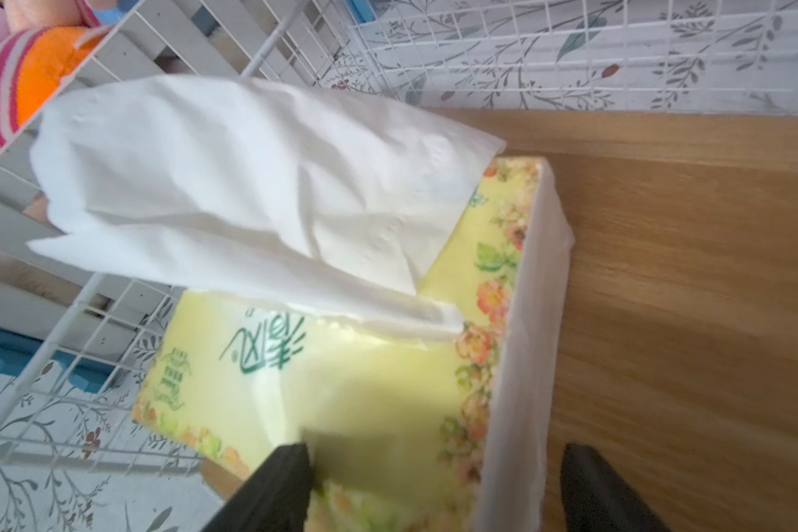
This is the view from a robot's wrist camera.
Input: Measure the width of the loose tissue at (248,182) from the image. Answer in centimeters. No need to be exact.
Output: It measures about 6 centimeters.
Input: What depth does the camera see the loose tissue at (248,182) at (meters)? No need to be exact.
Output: The camera is 0.11 meters from the loose tissue at (248,182).
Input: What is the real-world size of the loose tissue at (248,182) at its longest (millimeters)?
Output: 112 millimeters, roughly.
